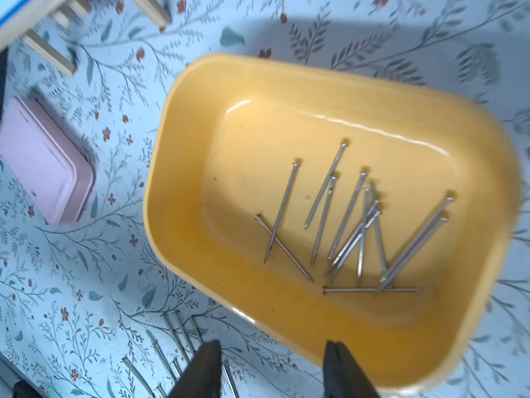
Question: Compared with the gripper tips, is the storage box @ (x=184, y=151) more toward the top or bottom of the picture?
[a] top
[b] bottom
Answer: [a] top

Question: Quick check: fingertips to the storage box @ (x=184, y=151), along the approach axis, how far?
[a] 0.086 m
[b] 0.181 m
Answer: [b] 0.181 m

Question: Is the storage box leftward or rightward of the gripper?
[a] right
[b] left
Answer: [b] left

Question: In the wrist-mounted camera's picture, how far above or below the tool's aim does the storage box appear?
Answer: 0.005 m up.

